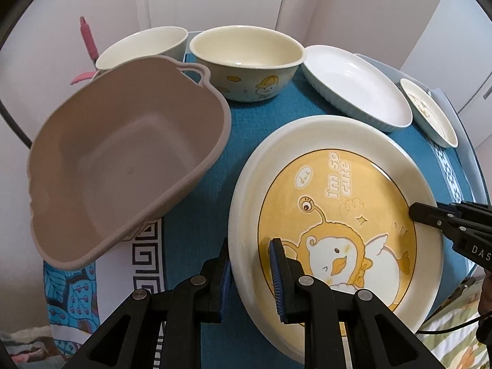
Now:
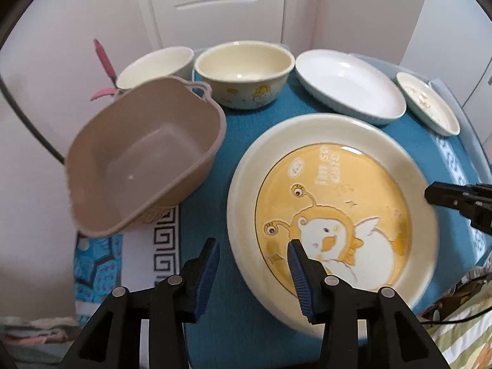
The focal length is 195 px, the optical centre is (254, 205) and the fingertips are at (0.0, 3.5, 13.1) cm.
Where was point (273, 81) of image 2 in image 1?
[283, 71]
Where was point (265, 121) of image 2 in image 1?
[267, 119]
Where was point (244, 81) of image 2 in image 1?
[251, 68]
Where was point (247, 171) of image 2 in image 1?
[252, 178]
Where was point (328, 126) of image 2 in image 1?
[338, 130]
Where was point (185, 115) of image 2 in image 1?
[173, 103]
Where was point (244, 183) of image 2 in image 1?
[248, 193]
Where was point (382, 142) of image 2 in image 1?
[392, 152]
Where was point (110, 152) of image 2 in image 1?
[82, 146]
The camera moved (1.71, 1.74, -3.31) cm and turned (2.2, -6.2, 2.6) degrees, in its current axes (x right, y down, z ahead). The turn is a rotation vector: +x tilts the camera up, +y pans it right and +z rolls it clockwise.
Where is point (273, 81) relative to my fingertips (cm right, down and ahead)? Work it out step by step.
In image 1: (283, 71)
Lens distortion: large, but it mostly cancels out here
With the camera's turn undone = (283, 71) rotated by (-2.2, 6.2, -2.6) degrees = (298, 78)
Parallax in x = 298 − 273 = 25 px
Pixels from centre = 298 − 254 = 44 px
Depth = (focal length × move right − pixels from centre × move ahead) ÷ parallax = (195 × 1.71 − 44 × (-3.31)) ÷ 25 = (333.45 − (-145.64)) ÷ 25 = 479.09 ÷ 25 = 19.2 cm
Right of the camera ≈ 2.2 cm
Down from the camera ≈ -14.4 cm
Offset = (right, down, depth) − fingertips = (2.2, -14.4, 19.2) − (0.0, 3.5, 13.1) = (2.2, -17.9, 6.1) cm
Is that point where the fingertips would close? no
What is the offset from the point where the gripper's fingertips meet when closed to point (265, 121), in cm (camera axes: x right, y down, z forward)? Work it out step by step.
In image 1: (267, 119)
Lens distortion: small
With the camera's turn undone = (267, 119) rotated by (-2.2, 6.2, -2.6) degrees = (284, 126)
Parallax in x = 284 − 265 = 19 px
Pixels from centre = 284 − 254 = 30 px
Depth = (focal length × move right − pixels from centre × move ahead) ÷ parallax = (195 × 1.71 − 30 × (-3.31)) ÷ 19 = (333.45 − (-99.3)) ÷ 19 = 432.75 ÷ 19 = 22.8 cm
Right of the camera ≈ 1.4 cm
Down from the camera ≈ -10.4 cm
Offset = (right, down, depth) − fingertips = (1.4, -10.4, 22.8) − (0.0, 3.5, 13.1) = (1.4, -13.9, 9.7) cm
Is that point where the fingertips would close? no
